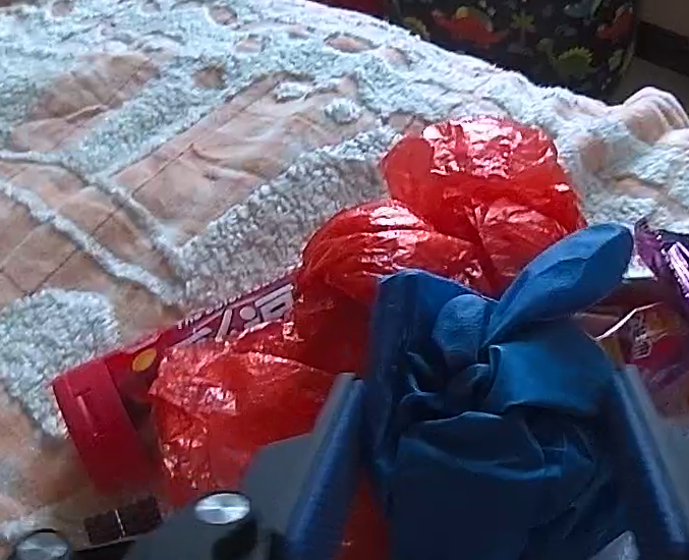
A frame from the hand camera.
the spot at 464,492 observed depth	101 mm
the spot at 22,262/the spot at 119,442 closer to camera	the spot at 119,442
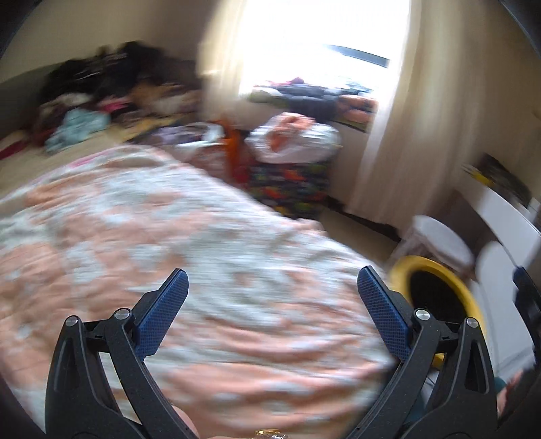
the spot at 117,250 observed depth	244 mm
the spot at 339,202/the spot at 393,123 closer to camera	the spot at 393,123
